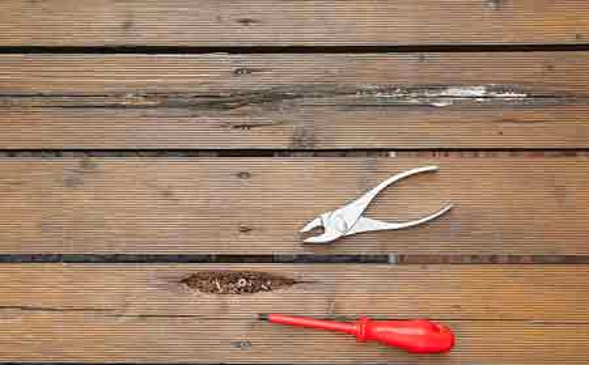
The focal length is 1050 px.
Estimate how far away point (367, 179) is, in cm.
133.7
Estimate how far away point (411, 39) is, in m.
1.350
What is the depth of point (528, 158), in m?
1.335
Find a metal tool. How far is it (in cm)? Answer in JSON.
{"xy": [380, 332], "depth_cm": 129.2}
